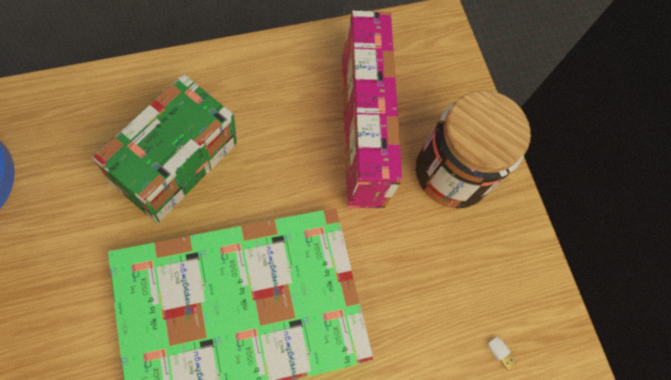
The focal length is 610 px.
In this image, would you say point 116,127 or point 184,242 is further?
point 116,127

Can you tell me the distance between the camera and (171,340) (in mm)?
560

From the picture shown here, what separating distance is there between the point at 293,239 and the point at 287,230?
0.036 ft

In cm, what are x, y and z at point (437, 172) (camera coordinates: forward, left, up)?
(60.9, -10.2, 1.8)

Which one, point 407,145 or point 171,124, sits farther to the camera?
point 407,145

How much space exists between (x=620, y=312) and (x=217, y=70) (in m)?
0.832

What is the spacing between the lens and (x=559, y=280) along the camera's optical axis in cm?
65.0

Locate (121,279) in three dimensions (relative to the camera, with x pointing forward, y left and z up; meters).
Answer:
(0.574, 0.202, -0.084)

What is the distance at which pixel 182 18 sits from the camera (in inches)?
46.72

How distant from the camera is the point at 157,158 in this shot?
0.569m

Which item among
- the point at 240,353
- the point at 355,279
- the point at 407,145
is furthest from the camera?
the point at 407,145

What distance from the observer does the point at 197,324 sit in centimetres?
56.8

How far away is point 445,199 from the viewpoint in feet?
2.102

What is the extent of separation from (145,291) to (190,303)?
44 millimetres

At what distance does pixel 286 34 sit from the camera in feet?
2.342

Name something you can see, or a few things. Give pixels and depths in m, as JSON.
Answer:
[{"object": "USB stick", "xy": [502, 352], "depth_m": 0.609}, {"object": "jar", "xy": [472, 149], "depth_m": 0.558}, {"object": "box", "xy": [168, 148], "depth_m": 0.574}]

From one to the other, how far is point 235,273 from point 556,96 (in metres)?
0.776

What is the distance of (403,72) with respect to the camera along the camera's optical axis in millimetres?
715
